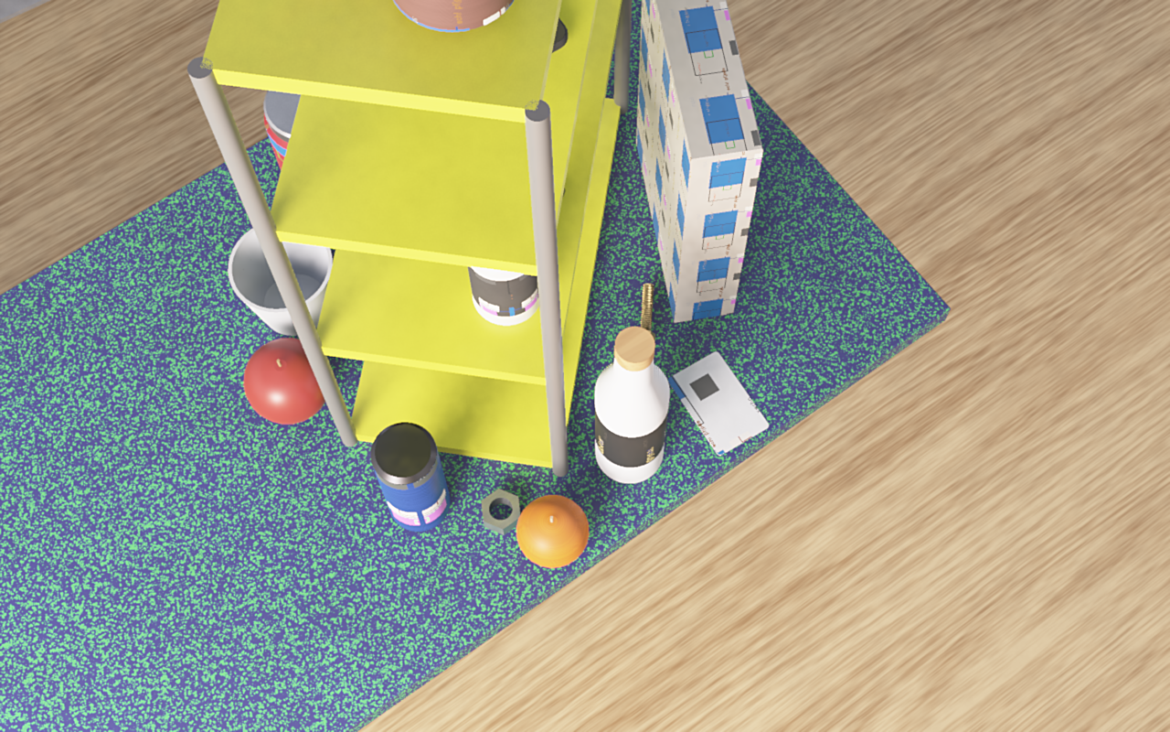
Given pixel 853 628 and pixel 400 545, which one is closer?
pixel 400 545

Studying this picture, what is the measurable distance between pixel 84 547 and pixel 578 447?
0.436 meters

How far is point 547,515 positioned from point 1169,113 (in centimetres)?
145.6

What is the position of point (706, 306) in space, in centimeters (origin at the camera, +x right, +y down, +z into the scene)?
(10.9, -5.4, 143.9)

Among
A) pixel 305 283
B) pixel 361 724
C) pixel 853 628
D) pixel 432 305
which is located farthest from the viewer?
pixel 853 628

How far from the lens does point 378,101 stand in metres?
0.887

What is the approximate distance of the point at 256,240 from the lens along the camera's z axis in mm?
1422

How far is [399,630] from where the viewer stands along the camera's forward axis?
53.17 inches

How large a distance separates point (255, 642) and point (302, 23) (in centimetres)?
63.2

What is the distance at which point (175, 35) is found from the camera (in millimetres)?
2433

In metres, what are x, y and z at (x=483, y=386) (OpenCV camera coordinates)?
(-0.090, 0.018, 1.423)

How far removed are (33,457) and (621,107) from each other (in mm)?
630

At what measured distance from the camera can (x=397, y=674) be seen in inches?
52.59

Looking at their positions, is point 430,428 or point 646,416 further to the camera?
point 430,428

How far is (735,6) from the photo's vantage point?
244.6cm

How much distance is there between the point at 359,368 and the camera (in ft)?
4.743

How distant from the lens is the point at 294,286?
1128 millimetres
